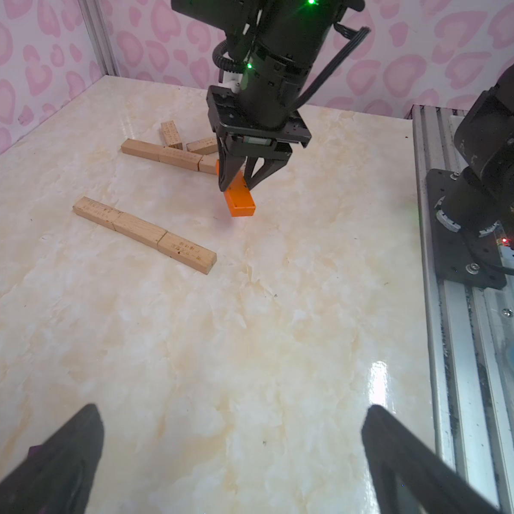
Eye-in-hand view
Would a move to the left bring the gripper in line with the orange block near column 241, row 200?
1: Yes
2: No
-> 2
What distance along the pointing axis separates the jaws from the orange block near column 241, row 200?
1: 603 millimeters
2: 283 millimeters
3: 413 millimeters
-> 2
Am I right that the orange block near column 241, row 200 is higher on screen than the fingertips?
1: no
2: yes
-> 2
